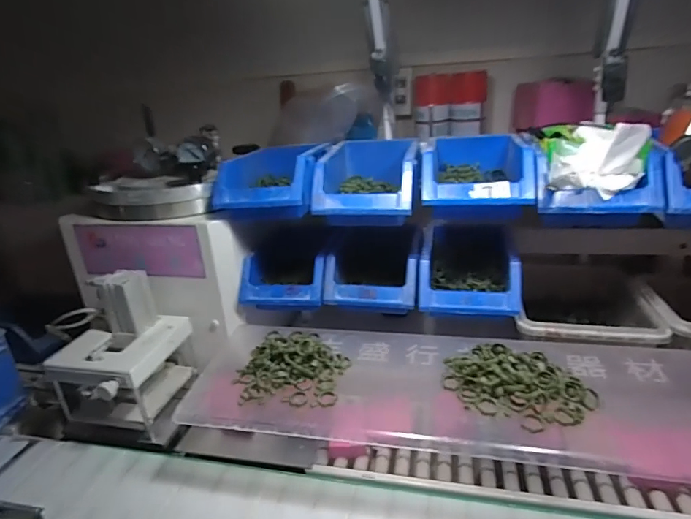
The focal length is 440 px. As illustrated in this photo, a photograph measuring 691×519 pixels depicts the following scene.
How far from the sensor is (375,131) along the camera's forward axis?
2.310 feet

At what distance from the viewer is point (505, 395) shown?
42.9 centimetres

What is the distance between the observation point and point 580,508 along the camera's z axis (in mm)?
423

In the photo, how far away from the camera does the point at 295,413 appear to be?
44.3 cm

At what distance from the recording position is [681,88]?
0.740 metres

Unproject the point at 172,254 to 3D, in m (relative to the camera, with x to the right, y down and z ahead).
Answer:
(-0.234, -0.006, 0.589)

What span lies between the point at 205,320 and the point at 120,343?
11.2 centimetres

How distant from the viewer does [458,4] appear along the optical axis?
797 mm

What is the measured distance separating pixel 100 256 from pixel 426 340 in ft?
1.567

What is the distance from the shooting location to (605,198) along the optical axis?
18.31 inches

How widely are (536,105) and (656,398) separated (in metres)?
0.480

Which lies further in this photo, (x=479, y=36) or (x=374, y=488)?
(x=479, y=36)

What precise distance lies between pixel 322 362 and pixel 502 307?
23.1cm

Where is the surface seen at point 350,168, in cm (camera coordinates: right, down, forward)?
(0.7, -14.0, 67.2)

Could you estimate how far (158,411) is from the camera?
0.571m

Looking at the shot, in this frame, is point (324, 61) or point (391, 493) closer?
point (391, 493)

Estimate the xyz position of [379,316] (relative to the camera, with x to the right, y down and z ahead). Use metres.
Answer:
(0.062, 0.105, 0.797)

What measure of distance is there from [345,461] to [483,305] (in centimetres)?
24.9

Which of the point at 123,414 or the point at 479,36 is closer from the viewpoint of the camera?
the point at 123,414

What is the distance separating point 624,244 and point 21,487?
82.9 cm

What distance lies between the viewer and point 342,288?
1.919 ft

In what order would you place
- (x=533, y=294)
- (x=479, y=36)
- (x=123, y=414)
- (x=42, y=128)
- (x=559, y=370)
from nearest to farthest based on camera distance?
(x=559, y=370), (x=123, y=414), (x=533, y=294), (x=479, y=36), (x=42, y=128)

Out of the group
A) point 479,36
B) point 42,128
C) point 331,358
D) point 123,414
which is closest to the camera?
point 331,358
